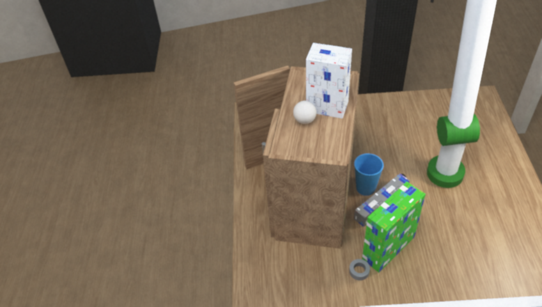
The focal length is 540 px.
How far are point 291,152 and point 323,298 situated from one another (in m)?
0.411

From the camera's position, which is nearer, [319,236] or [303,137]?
[303,137]

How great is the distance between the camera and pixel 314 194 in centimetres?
135.0

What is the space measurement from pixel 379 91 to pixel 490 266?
1.549 metres

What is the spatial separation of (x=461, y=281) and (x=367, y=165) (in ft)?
1.367

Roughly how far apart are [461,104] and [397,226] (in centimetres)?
37.1

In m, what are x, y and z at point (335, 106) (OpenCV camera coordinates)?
(0.159, -0.115, 1.328)

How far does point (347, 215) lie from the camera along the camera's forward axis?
5.202 ft

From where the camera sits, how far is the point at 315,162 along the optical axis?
1.259 m

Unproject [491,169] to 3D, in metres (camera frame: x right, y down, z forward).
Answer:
(0.677, 0.050, 1.670)

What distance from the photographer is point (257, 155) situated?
5.545 feet

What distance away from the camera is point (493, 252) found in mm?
1477

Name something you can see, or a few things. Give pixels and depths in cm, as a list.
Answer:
- ball (304, 112): 130.4 cm
- box (378, 199): 156.0 cm
- cup (368, 167): 162.6 cm

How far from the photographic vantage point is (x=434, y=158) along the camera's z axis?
5.469 ft

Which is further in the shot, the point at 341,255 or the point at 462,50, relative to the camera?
the point at 341,255

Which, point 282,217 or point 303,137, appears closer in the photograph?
point 303,137

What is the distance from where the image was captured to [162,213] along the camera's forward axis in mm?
2743

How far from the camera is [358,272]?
1.459 m
